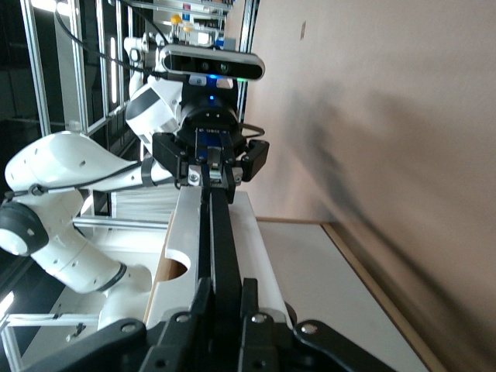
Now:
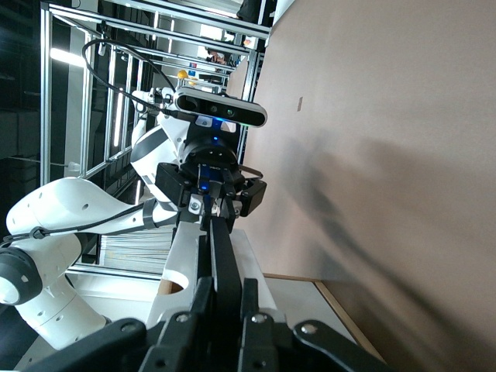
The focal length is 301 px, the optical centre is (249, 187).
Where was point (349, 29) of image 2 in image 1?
out of view
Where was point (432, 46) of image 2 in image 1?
out of view
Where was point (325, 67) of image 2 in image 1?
out of view
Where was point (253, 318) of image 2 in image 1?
on the gripper
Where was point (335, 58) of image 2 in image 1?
out of view
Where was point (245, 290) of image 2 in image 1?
on the gripper
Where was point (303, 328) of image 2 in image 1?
on the gripper
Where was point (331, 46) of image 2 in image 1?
out of view
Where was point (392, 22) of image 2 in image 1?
out of view
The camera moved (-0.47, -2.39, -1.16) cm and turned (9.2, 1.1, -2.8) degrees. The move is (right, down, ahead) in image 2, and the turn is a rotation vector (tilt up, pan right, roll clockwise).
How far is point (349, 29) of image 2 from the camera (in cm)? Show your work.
Match in image 1: out of view, so can't triangulate
Depth ≈ 44.6 cm
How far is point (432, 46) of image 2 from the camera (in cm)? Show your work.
Match in image 1: out of view, so can't triangulate
Depth ≈ 26.5 cm
